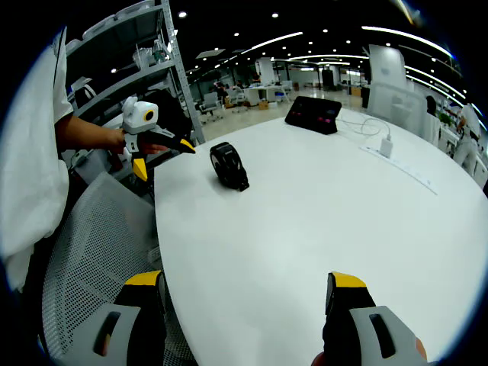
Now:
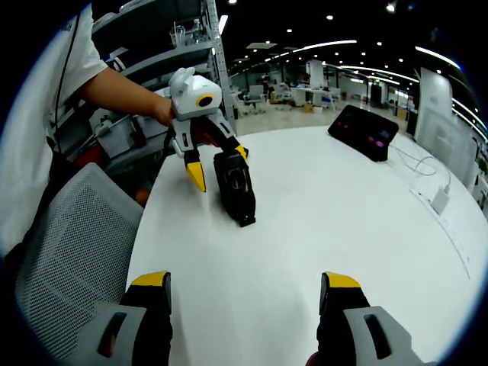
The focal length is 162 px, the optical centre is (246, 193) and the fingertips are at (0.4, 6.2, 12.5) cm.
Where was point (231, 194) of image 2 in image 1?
[230, 170]
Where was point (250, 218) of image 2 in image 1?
[244, 185]
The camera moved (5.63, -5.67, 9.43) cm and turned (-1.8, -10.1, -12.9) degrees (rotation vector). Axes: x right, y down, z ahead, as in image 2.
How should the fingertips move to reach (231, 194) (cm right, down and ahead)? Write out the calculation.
Match in image 1: (230, 170)
Lens distortion: small
Without the rotation = (230, 170) rotated by (1.8, 10.1, 12.9) degrees = (265, 165)
Disparity in x = 265 − 231 = 34 px
Pixels from centre = 265 − 246 = 19 px
Depth = (focal length × move right − pixels from centre × move ahead) / disparity = (162 × 5.63 − 19 × 9.43) / 34 = (912.06 − 179.17) / 34 = 732.89 / 34 = 21.6 cm
Right of the camera = (x − centre x) × depth / focal length = (231 − 246) × 21.6 / 162 = -2.0 cm
Down from the camera = (y − centre y) × depth / focal length = (194 − 193) × 21.6 / 162 = 0.1 cm
From the fingertips = (right, down, depth) − fingertips = (-2.0, 0.1, 21.6) − (0.4, 6.2, 12.5) = (-2.4, -6.1, 9.1) cm
Between the fingers? no
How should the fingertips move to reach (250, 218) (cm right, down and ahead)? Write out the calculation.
Match in image 1: (244, 185)
Lens distortion: small
Without the rotation = (244, 185) rotated by (1.8, 10.1, 12.9) degrees = (275, 183)
Disparity in y = 183 − 218 = -35 px
Pixels from centre = 183 − 193 = -10 px
Depth = (focal length × move down − pixels from centre × move ahead) / disparity = (162 × (-5.67) − (-10) × 9.43) / (-35) = (-918.54 − (-94.3)) / (-35) = -824.24 / (-35) = 23.5 cm
Right of the camera = (x − centre x) × depth / focal length = (250 − 246) × 23.5 / 162 = 0.6 cm
Down from the camera = (y − centre y) × depth / focal length = (218 − 193) × 23.5 / 162 = 3.6 cm
From the fingertips = (right, down, depth) − fingertips = (0.6, 3.6, 23.5) − (0.4, 6.2, 12.5) = (0.2, -2.6, 11.0) cm
Between the fingers? no
